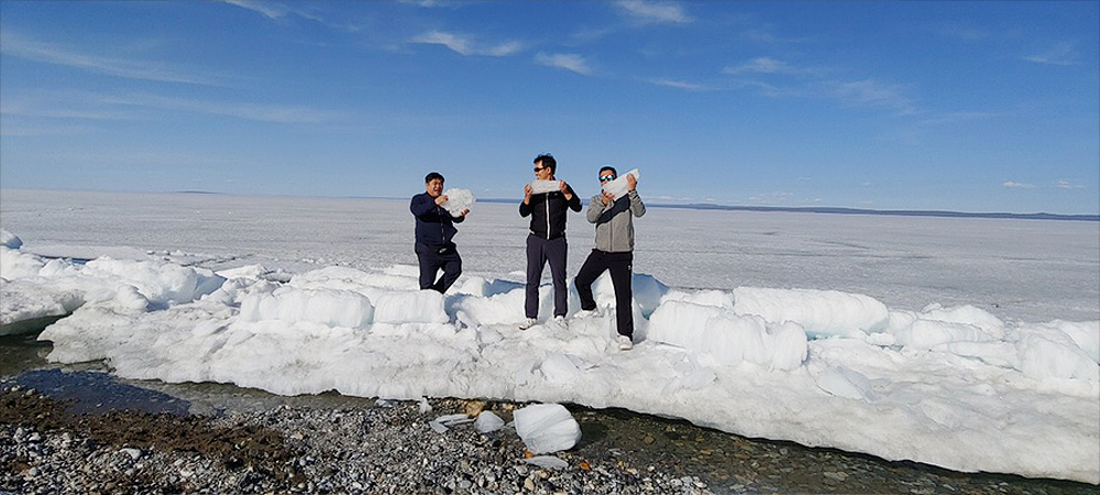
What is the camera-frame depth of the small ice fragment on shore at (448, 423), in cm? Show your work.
Edges: (431, 428), (468, 414)
Actual size parallel to the image plane ≈ 27.2 cm
Size in the image = sqrt((468 - 431)^2 + (428 - 414)^2) = 40 px
Focal length ≈ 580 px
Depth = focal length * actual size / size in the image = 580 * 27.2 / 40 = 394.4 cm
